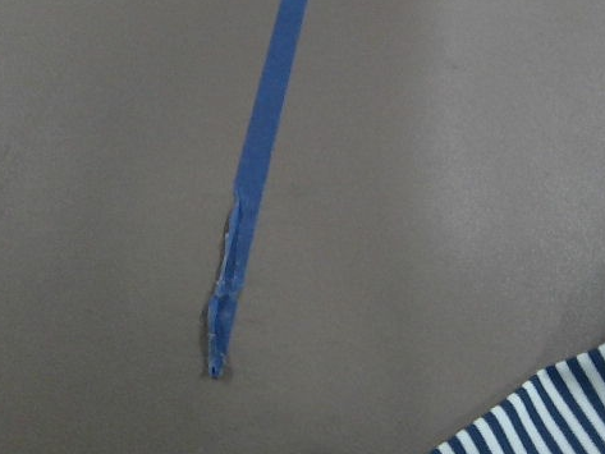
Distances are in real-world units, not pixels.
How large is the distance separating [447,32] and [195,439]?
172 millimetres

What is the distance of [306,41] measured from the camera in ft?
0.735

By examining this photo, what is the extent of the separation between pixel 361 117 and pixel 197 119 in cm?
5.7

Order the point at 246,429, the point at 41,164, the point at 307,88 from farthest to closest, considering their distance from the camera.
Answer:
1. the point at 307,88
2. the point at 41,164
3. the point at 246,429

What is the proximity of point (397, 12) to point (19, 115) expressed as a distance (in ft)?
0.470

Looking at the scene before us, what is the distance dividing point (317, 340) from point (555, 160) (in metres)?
0.106

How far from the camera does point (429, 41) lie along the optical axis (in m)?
0.228

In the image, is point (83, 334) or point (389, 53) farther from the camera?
point (389, 53)

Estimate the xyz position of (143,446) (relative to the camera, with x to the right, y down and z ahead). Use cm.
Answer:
(-4.3, 5.9, 15.7)

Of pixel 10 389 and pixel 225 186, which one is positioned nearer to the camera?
pixel 10 389

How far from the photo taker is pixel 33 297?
0.174 meters

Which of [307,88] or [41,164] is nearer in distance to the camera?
[41,164]

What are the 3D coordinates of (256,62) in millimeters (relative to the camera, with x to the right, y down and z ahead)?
(-17, -60, 218)

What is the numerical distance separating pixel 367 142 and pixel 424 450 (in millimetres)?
101

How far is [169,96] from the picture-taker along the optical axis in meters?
0.209

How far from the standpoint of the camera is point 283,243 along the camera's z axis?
0.613ft

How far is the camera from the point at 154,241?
184 millimetres

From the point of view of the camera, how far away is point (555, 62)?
0.747ft

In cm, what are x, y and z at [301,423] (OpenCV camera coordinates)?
(0.0, 5.5, 16.3)

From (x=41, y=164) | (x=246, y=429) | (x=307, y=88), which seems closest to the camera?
(x=246, y=429)

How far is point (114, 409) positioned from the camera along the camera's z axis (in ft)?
0.528

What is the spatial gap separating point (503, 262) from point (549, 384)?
0.128ft

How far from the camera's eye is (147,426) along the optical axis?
0.160 m
